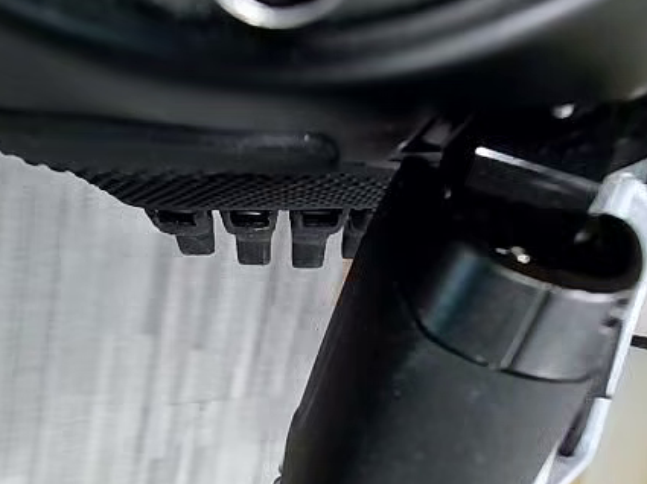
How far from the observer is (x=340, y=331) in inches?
2.58

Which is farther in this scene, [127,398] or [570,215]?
[127,398]

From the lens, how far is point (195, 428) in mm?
782

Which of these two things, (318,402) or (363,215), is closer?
(318,402)

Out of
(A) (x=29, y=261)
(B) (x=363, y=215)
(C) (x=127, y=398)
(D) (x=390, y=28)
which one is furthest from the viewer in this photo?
(C) (x=127, y=398)

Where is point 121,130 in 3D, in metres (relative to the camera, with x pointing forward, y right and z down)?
(0.060, -0.026, -0.014)

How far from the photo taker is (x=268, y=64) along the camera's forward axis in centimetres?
5.1

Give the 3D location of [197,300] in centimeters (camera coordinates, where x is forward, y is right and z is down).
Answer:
(74.0, -20.8, 9.8)

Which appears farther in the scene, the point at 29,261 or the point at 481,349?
the point at 29,261

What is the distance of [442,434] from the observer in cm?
5.9

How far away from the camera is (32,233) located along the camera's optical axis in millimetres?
549

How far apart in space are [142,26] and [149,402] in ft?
2.504

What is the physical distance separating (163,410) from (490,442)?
2.535ft

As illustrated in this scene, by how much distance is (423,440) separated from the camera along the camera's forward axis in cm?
5.9

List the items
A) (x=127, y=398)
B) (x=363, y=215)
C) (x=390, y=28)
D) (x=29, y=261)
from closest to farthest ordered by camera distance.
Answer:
(x=390, y=28), (x=363, y=215), (x=29, y=261), (x=127, y=398)

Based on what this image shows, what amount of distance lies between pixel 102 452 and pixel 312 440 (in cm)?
74.6

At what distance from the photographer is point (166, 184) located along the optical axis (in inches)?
3.44

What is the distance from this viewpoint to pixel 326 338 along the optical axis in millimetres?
69

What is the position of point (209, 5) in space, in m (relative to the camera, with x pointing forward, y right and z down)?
(0.048, -0.011, -0.023)

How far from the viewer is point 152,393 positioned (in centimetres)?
70.8

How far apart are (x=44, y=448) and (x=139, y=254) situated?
30.6 cm

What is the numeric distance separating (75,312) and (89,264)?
70 millimetres

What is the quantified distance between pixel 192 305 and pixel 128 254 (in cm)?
14.1
